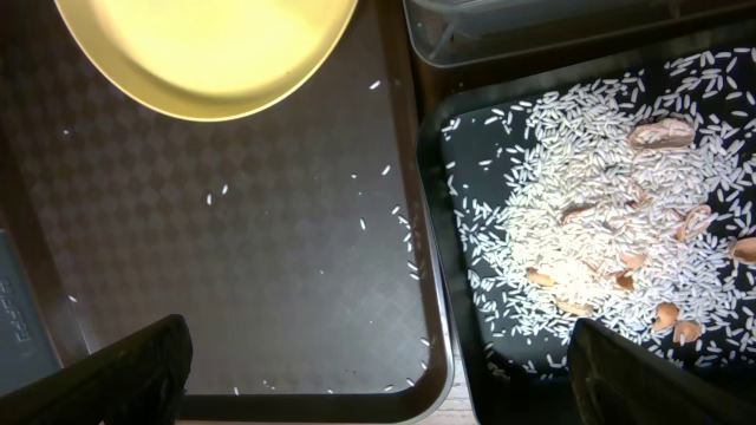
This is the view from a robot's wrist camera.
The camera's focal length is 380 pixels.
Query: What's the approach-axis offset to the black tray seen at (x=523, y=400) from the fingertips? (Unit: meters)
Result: Close to 0.090 meters.
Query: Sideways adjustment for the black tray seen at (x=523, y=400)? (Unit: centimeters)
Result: Approximately 9.0 centimeters right.
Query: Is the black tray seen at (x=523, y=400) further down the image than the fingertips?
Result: Yes.
